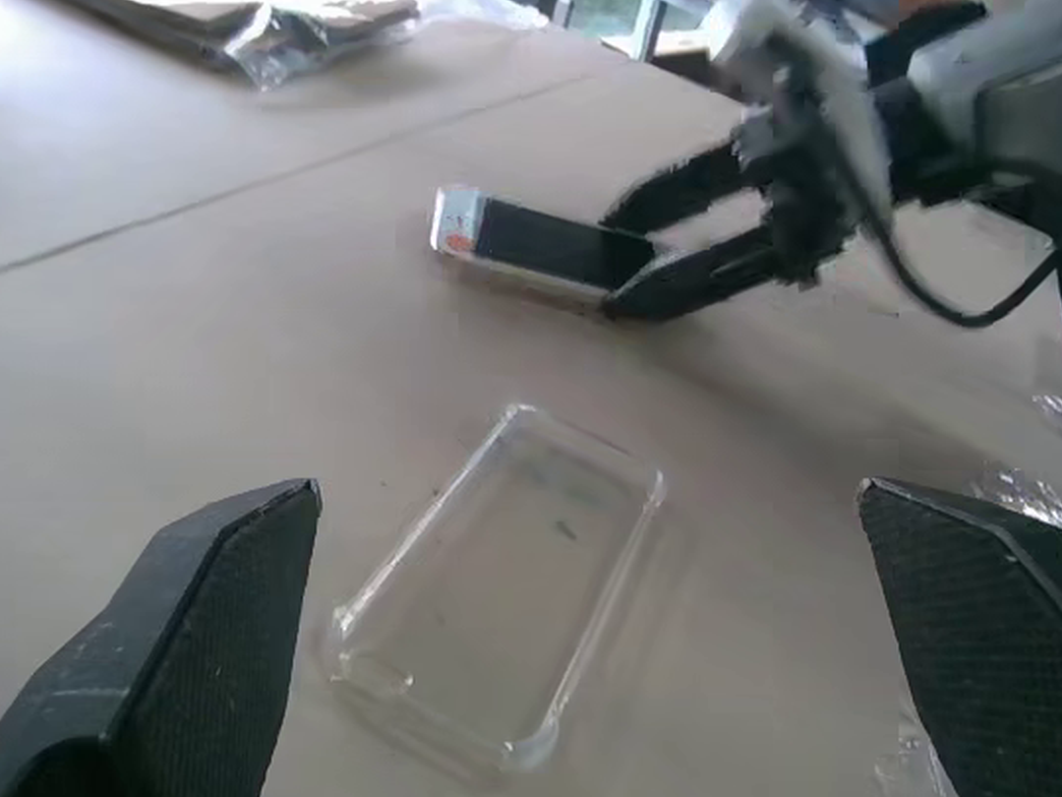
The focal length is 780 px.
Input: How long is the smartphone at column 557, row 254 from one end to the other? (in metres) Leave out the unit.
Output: 0.090
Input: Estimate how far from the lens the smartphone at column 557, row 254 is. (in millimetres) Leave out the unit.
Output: 339
